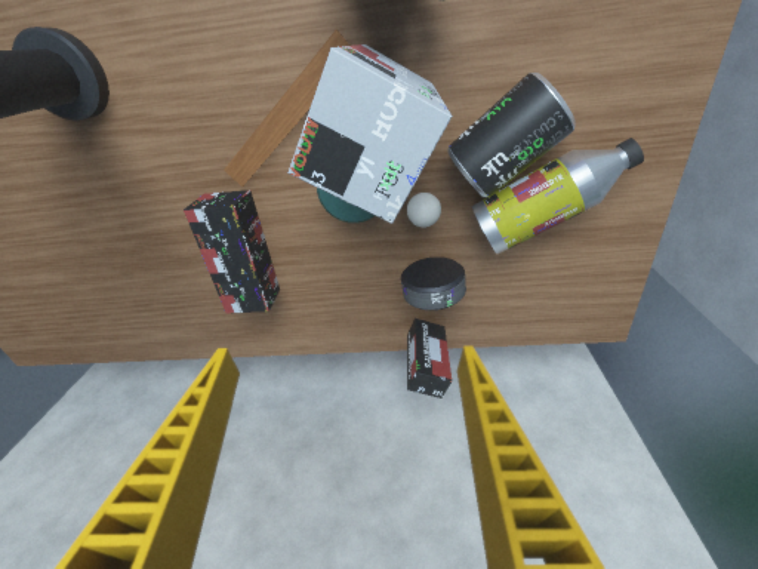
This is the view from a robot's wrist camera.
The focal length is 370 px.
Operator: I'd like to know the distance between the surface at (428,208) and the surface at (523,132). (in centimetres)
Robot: 12.9
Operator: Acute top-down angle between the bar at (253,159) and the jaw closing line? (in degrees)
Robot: 43
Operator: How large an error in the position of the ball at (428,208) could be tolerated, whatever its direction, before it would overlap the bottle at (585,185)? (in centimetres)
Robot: 3.7
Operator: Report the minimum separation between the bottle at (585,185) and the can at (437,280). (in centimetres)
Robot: 4.6
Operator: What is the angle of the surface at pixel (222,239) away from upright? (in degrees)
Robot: 90
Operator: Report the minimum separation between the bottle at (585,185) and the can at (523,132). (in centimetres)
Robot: 0.6
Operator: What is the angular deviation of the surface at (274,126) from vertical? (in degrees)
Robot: 90
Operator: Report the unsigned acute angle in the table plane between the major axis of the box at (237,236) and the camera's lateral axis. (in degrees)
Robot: 84
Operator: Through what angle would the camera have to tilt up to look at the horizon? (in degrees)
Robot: 56
